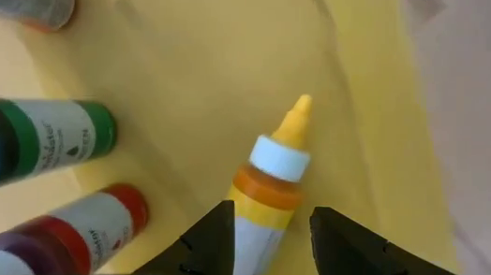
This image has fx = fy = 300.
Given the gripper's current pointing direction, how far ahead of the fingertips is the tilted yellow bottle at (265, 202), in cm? I'd say 3.0 cm.
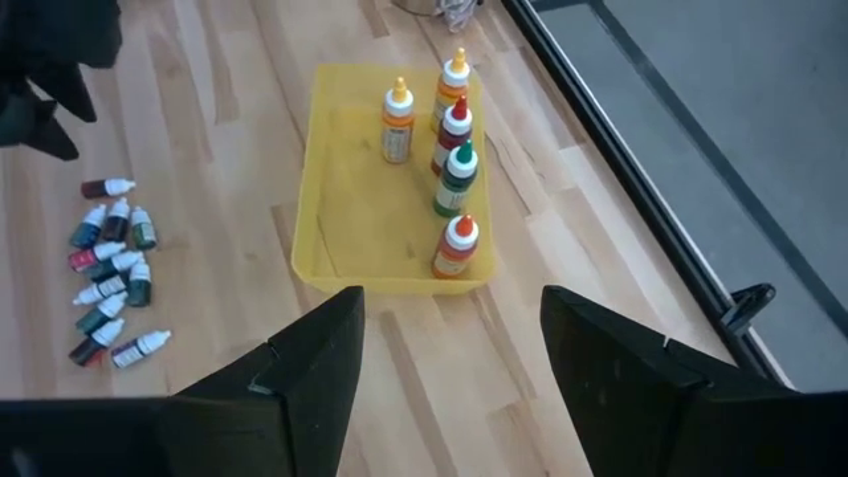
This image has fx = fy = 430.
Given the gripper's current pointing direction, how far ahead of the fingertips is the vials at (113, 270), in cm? I'd say 28.1 cm.
